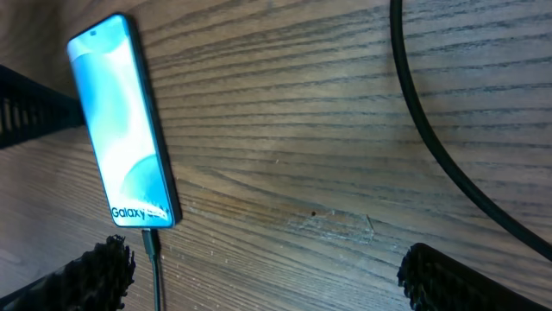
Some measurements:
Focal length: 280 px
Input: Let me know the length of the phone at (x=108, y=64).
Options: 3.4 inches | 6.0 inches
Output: 6.0 inches
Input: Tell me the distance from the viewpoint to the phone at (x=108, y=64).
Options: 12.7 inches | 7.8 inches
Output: 7.8 inches
